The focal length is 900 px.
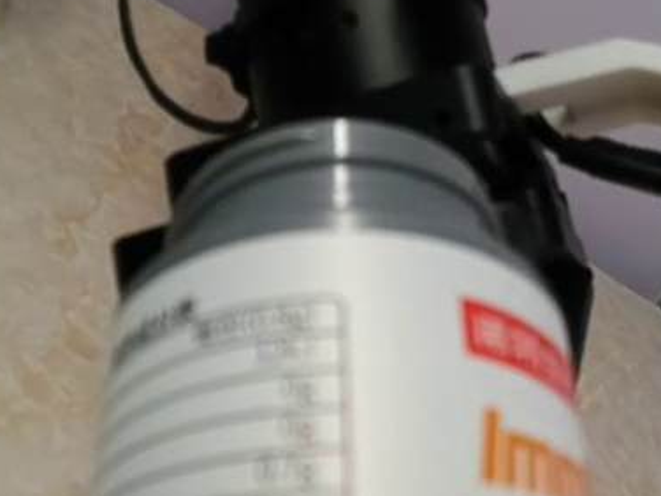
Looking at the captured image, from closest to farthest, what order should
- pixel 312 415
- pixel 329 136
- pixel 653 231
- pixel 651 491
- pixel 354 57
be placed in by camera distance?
pixel 312 415
pixel 329 136
pixel 354 57
pixel 651 491
pixel 653 231

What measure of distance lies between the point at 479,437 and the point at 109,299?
36.8cm

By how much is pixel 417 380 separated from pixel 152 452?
0.91 inches

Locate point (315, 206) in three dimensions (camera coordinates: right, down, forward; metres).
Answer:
(-0.001, -0.004, 0.084)

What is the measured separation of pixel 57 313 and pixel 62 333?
1.1cm

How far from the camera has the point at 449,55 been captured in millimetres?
181

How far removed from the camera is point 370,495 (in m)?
0.07

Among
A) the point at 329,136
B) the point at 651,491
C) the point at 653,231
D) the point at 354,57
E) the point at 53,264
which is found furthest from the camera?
the point at 653,231

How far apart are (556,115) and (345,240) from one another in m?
0.12

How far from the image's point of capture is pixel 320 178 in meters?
0.09

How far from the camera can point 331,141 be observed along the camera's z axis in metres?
0.09

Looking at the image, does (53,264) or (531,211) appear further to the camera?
(53,264)

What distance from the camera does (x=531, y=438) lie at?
0.246 feet

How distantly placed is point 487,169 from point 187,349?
0.09m

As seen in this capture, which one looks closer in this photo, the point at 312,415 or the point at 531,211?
the point at 312,415

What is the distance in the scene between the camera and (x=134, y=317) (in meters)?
0.09

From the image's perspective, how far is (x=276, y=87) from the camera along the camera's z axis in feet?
0.61

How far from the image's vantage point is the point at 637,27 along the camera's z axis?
2.485 feet

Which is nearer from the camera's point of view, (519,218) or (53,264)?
(519,218)

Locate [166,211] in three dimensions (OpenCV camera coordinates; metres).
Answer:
(-0.092, -0.020, 0.498)

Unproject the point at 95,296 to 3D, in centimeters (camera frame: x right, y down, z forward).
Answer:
(-11.1, 2.3, 41.5)

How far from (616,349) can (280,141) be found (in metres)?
0.69

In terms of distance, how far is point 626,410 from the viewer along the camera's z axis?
666mm
